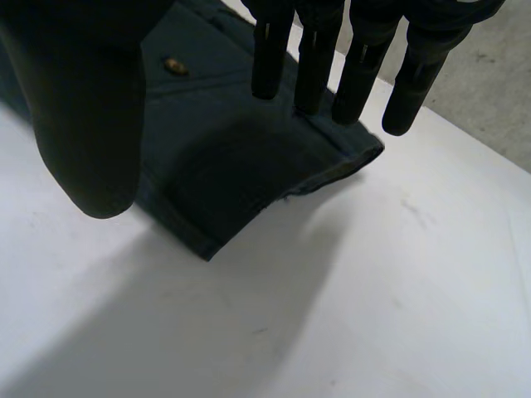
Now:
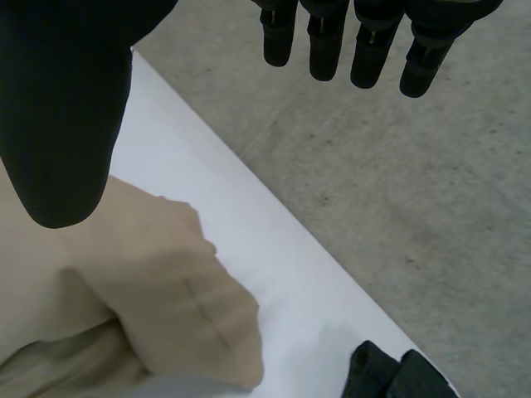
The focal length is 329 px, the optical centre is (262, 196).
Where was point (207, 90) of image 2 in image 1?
out of view
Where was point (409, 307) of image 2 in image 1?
[484, 112]
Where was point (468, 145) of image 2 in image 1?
out of view
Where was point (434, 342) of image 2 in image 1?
[517, 143]
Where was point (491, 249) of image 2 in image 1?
out of view
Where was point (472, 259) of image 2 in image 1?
out of view
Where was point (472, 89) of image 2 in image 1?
out of view
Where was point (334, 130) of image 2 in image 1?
out of view
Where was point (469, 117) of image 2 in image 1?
out of view
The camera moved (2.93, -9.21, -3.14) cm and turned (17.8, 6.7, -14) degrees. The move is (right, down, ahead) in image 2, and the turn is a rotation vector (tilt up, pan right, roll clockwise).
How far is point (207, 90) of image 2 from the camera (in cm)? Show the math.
In image 1: out of view, so can't triangulate
Estimated depth ≈ 80.1 cm
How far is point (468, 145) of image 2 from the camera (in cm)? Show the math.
In image 1: out of view, so can't triangulate
Estimated depth ≈ 57.3 cm
